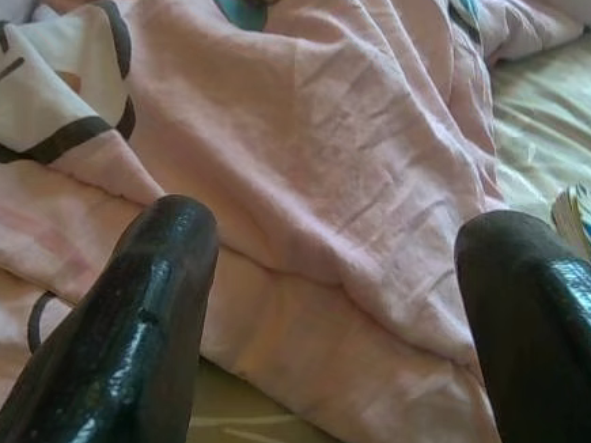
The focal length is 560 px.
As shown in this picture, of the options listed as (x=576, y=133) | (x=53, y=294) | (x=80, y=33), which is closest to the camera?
(x=53, y=294)

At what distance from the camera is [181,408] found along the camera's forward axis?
76 mm

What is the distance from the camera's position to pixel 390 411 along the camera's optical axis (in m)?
0.23

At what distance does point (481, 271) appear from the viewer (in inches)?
3.67

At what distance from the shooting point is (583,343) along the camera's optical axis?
63mm

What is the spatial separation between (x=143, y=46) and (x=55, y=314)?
145 millimetres

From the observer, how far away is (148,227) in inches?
3.49

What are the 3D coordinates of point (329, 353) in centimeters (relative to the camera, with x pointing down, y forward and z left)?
(5.6, 23.3, -1.4)

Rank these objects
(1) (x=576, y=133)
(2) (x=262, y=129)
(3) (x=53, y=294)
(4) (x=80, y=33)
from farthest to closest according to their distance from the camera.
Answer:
1. (1) (x=576, y=133)
2. (4) (x=80, y=33)
3. (2) (x=262, y=129)
4. (3) (x=53, y=294)

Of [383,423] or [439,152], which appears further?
[439,152]

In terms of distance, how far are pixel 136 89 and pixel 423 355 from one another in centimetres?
18.4

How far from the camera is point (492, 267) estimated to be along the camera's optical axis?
89 millimetres

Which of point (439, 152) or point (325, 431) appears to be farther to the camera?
point (439, 152)

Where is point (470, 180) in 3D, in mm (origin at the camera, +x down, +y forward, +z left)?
(-22, 285, -92)

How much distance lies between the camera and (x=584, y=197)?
34.3 centimetres

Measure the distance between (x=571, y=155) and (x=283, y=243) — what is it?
0.26 m

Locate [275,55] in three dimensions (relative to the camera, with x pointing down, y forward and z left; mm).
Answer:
(-81, 263, 10)

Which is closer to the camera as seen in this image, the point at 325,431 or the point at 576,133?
the point at 325,431

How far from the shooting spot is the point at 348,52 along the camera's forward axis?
264 millimetres

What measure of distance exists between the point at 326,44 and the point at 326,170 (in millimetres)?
68

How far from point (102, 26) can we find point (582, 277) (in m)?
0.29

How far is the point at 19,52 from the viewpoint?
266mm

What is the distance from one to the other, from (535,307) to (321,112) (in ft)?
0.64
